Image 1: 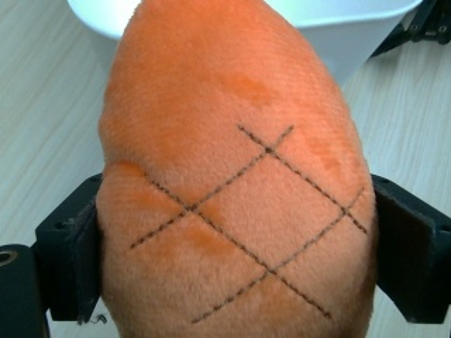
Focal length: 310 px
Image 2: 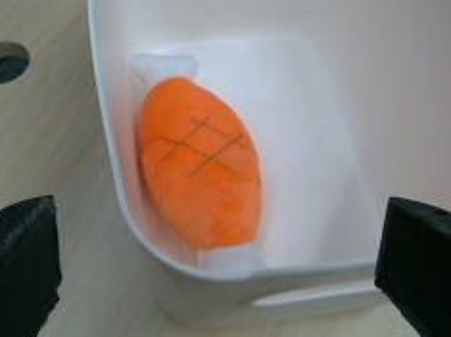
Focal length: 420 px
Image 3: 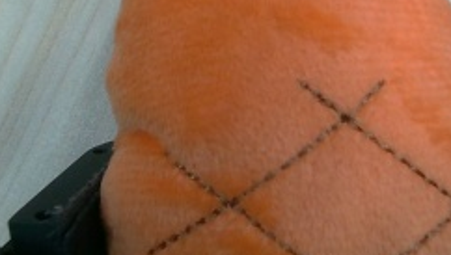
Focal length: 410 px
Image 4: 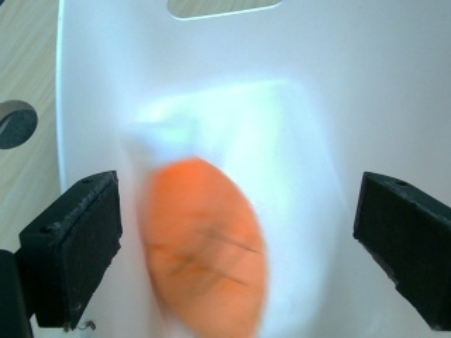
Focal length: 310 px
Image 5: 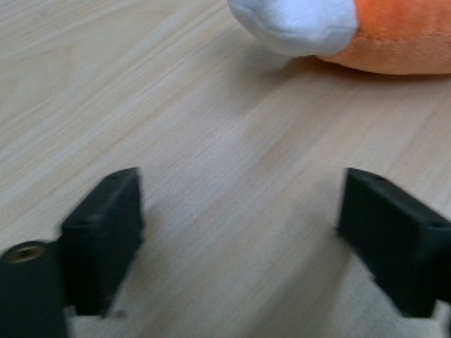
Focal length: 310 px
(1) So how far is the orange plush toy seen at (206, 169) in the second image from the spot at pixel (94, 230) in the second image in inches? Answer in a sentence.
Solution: Taking depth into account, the orange plush toy seen at (206, 169) in the second image and the spot at pixel (94, 230) in the second image are 3.8 inches apart.
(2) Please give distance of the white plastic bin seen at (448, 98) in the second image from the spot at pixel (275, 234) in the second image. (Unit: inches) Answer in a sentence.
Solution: The straight-line distance between the white plastic bin seen at (448, 98) in the second image and the spot at pixel (275, 234) in the second image is 5.2 inches.
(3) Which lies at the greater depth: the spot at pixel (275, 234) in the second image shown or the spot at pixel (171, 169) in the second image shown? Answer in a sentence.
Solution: Of the spot at pixel (275, 234) in the second image shown and the spot at pixel (171, 169) in the second image shown, the more distant from the viewpoint is the spot at pixel (275, 234) in the second image shown.
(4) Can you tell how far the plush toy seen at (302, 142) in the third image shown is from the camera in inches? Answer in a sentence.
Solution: The z-distance from the camera to the plush toy seen at (302, 142) in the third image shown is 2.1 inches.
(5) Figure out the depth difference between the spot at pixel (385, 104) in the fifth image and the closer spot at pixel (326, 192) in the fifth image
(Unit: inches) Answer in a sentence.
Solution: The camera's distance to the spot at pixel (385, 104) in the fifth image is greater than its distance to the spot at pixel (326, 192) in the fifth image by 0.8 inches.
